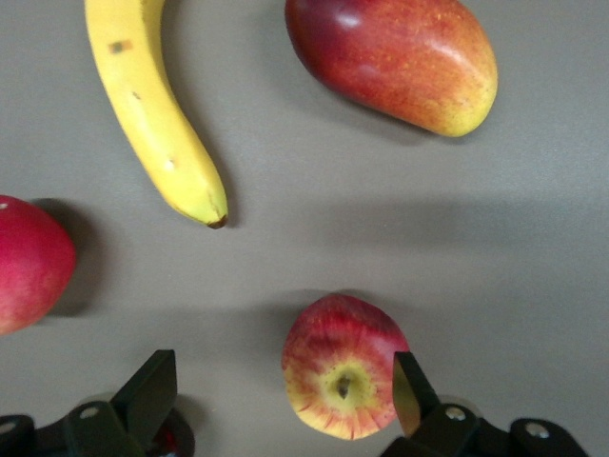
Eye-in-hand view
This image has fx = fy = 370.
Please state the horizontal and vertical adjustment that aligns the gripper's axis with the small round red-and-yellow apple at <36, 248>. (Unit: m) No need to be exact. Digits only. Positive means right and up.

(-0.14, 0.05)

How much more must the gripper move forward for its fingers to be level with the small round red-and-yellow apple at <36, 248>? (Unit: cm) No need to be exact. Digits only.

4

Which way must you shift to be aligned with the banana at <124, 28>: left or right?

left

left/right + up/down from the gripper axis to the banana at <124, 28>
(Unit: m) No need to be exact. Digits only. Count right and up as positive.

(-0.09, 0.17)

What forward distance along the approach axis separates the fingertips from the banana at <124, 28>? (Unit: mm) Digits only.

44

